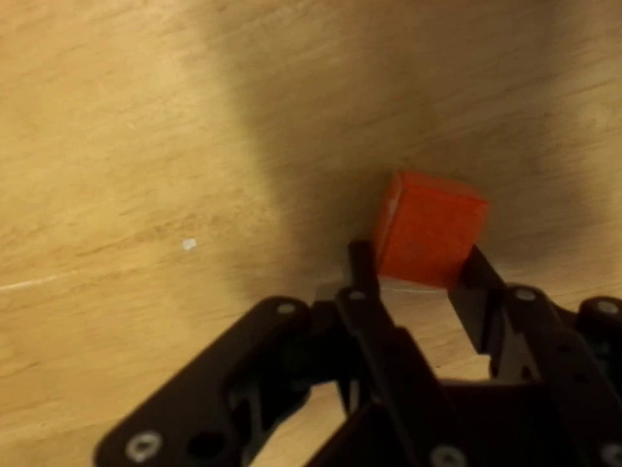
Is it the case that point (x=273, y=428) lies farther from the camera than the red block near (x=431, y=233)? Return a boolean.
false
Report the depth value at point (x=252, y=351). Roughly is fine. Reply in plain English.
Point (x=252, y=351) sits about 10 centimeters away.
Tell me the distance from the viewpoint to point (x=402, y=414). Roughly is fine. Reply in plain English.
Roughly 8 centimeters.
